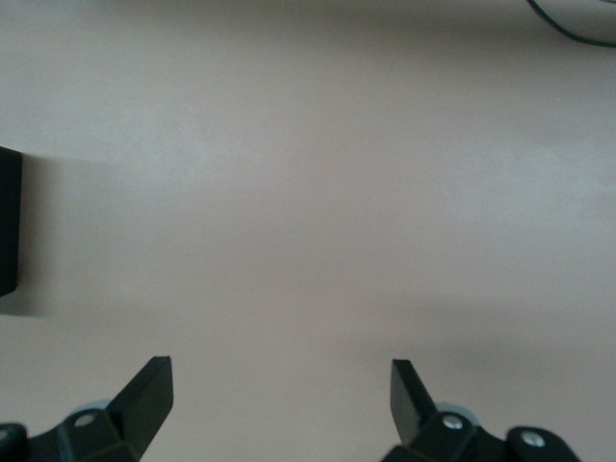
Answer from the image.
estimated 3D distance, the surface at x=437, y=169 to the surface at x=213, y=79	370 mm
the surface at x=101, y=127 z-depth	571 mm
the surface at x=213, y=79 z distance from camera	566 mm
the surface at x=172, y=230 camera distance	579 mm
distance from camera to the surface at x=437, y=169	570 mm
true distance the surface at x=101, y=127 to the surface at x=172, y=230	193 mm
